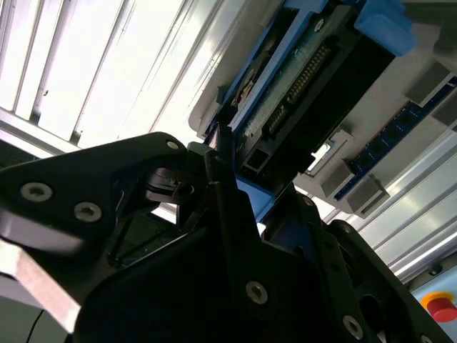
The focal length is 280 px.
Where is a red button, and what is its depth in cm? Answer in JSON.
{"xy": [441, 309], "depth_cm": 32.8}
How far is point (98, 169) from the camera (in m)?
0.08
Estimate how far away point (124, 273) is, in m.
0.06
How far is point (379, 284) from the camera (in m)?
0.10
